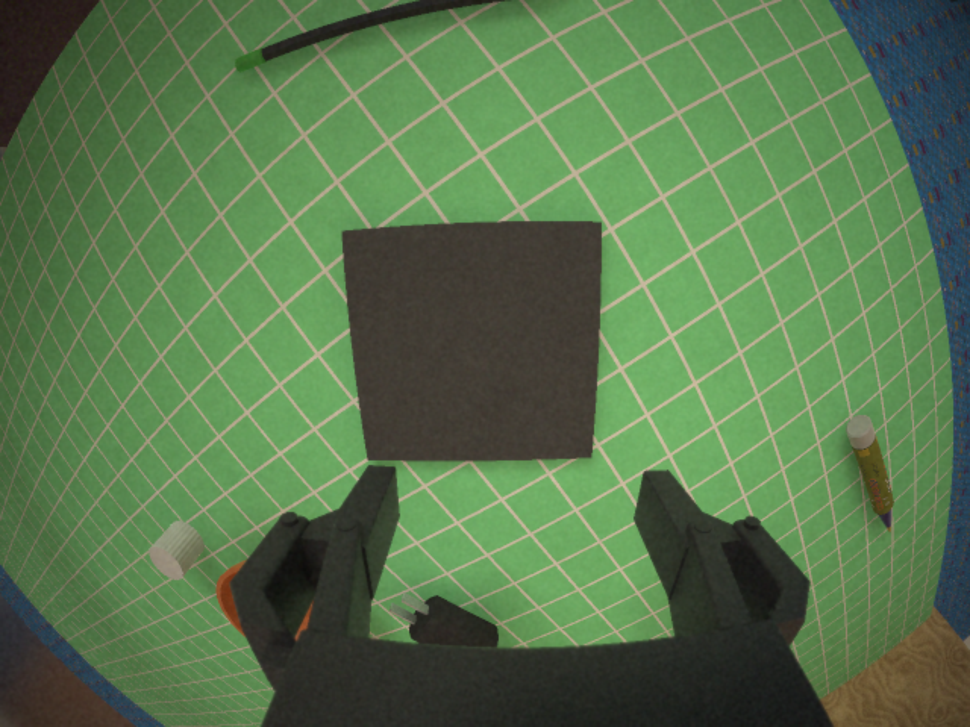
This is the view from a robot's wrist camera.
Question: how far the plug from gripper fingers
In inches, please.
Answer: 5.1 inches

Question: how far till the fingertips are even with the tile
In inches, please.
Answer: 2.4 inches

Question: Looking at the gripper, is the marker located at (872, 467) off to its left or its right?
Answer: Right

